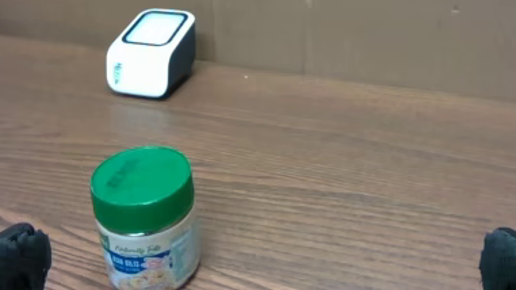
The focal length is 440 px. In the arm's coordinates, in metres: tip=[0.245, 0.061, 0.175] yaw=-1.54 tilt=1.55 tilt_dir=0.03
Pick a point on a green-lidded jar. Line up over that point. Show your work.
Green-lidded jar: pixel (144, 199)
Spot straight below the gripper: below the picture
Gap right in the picture ~ -0.080 m
Gap up in the picture ~ 0.143 m
Picture right, in the arm's axes = (cos(yaw), sin(yaw)) = (cos(-1.54), sin(-1.54)) = (0.031, -1.000)
Picture up, in the arm's axes = (-sin(yaw), cos(yaw)) = (1.000, 0.031)
Move = gap right * picture right + gap up * picture up = -0.080 * (0.031, -1.000) + 0.143 * (1.000, 0.031) = (0.141, 0.084) m
Target = tip + move = (0.245, 0.061) + (0.141, 0.084) = (0.386, 0.145) m
Distance to move = sqrt(0.141**2 + 0.084**2) = 0.164 m
Already lined up (within 0.02 m)? 0.164 >= 0.02, so no
